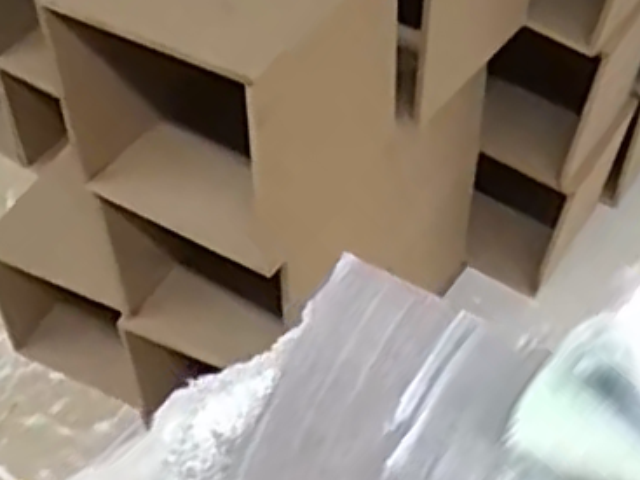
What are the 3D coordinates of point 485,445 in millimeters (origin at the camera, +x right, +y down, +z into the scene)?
(44, 54, 283)

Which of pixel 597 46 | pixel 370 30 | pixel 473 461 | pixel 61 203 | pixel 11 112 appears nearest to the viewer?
pixel 473 461

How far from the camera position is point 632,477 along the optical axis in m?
0.242

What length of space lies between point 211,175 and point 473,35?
0.506 feet

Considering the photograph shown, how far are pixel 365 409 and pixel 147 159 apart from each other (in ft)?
0.829

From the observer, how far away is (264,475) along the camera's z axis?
0.269 m

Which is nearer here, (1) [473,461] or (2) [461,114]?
(1) [473,461]

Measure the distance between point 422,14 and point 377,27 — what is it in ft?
0.114

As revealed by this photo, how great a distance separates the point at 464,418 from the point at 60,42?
253 millimetres

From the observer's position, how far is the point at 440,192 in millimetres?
609

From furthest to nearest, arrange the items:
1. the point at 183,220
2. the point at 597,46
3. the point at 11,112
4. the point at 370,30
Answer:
the point at 11,112 > the point at 597,46 > the point at 183,220 > the point at 370,30

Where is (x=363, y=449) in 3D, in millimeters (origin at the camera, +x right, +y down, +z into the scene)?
(11, 54, 277)

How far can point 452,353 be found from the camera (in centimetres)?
29.4

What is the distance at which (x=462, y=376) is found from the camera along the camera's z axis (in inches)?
11.44

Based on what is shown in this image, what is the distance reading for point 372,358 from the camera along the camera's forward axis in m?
0.289

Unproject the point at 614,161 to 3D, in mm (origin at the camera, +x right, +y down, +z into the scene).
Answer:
(212, -57, 766)

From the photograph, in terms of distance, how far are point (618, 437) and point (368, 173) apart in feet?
0.945

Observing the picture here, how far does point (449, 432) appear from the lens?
0.283m

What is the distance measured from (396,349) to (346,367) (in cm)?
1.5

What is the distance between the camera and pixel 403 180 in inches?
21.80

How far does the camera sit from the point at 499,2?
539mm

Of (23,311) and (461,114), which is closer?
(461,114)

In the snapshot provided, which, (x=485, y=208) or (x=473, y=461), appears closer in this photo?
(x=473, y=461)
